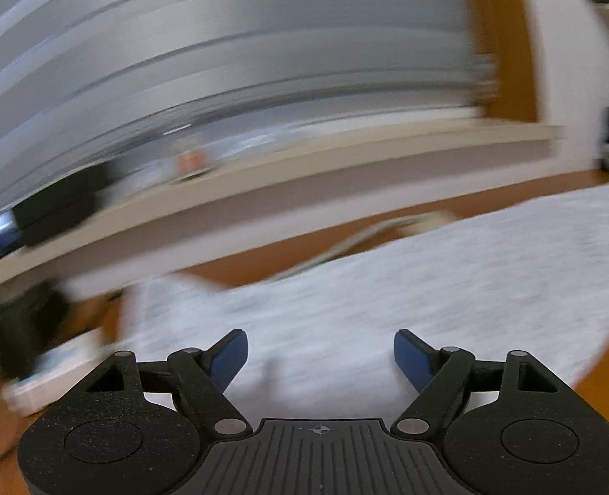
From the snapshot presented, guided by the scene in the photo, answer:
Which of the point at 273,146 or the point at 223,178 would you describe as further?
the point at 273,146

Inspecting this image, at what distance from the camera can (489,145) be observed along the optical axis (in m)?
0.418

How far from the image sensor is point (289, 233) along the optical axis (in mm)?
401

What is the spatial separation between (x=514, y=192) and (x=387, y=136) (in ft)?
0.821

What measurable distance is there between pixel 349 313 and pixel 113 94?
16.31 inches

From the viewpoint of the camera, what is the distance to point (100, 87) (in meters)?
0.327

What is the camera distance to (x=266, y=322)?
0.221 meters

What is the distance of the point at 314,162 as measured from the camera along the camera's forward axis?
33.5 cm

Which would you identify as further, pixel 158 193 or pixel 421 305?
pixel 158 193

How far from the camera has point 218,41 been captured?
13.62 inches

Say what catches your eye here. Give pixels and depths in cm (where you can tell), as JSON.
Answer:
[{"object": "windowsill", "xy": [314, 170], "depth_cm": 33.8}, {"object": "garment", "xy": [459, 274]}]

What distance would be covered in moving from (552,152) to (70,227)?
0.795 meters

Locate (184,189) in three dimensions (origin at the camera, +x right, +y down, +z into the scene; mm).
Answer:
(-128, -62, 314)

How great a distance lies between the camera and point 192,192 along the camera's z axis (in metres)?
0.316

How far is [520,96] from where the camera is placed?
0.392m

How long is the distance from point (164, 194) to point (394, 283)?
9.76 inches

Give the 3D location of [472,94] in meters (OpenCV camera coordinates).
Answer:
(0.308, -0.288, 0.469)

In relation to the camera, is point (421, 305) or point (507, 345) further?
point (421, 305)
